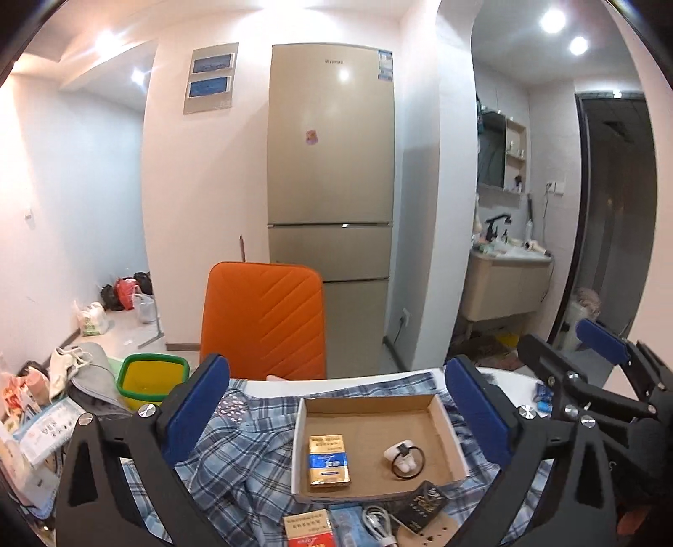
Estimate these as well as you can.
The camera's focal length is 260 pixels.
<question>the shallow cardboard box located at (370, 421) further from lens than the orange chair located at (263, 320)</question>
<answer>No</answer>
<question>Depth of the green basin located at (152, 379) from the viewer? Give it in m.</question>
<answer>0.370</answer>
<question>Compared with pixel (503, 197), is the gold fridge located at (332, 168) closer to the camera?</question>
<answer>Yes</answer>
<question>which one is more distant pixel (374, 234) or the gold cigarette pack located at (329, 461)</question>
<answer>pixel (374, 234)</answer>
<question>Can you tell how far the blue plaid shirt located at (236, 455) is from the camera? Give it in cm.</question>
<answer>29.8</answer>
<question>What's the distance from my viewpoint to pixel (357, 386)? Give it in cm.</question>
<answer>48.6</answer>
